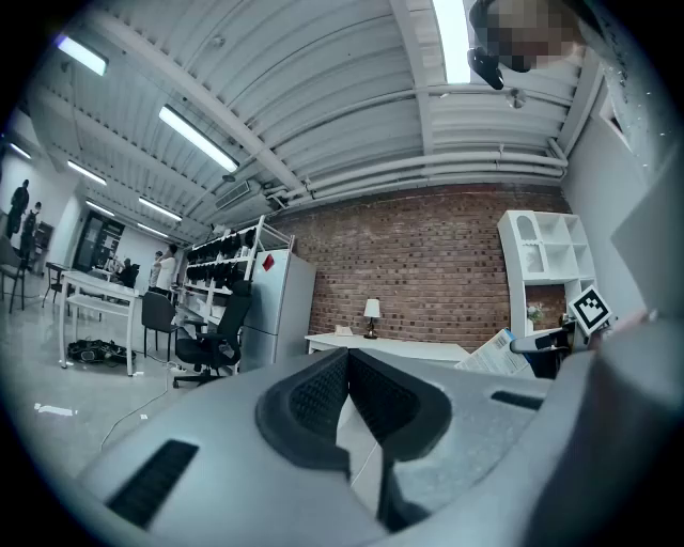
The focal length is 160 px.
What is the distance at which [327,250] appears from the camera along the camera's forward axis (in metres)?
2.095

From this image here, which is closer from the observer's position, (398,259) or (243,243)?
(398,259)

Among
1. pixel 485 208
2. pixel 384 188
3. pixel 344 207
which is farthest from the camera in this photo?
pixel 344 207

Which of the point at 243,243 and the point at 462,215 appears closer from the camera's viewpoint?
the point at 462,215

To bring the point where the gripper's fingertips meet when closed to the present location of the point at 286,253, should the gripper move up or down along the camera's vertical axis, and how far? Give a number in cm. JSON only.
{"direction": "up", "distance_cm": 22.1}

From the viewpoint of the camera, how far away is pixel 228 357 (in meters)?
1.076

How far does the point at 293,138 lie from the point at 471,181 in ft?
7.361

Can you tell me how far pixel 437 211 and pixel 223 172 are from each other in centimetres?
327.5

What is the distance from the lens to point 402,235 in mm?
1730

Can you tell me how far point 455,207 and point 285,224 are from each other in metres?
2.504

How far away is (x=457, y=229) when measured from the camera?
4.850 feet

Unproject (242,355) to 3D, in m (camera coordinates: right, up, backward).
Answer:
(-1.094, -0.910, -1.443)

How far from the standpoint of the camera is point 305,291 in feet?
5.826

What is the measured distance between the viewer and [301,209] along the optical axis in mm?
2556

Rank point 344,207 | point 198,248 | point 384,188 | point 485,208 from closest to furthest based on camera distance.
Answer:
point 485,208 < point 384,188 < point 344,207 < point 198,248

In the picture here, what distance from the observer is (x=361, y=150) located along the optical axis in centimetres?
176.9

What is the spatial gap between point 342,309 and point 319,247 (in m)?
0.910

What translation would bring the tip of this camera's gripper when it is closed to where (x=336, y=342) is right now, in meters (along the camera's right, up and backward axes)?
(-0.069, -0.498, -1.061)

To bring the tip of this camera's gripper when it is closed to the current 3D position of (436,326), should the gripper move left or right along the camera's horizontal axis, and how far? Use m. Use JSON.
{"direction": "right", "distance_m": 0.857}

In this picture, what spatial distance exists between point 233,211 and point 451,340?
3950mm

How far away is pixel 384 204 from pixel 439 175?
76.0 centimetres

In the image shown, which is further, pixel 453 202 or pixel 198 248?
pixel 198 248

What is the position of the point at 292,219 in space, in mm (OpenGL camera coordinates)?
(-877, 868, -2587)

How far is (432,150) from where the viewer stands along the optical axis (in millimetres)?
1421

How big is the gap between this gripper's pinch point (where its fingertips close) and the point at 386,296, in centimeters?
159.1

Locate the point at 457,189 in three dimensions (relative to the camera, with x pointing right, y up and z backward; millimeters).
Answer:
(1362, 973, -1574)

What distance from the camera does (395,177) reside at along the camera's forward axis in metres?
1.678
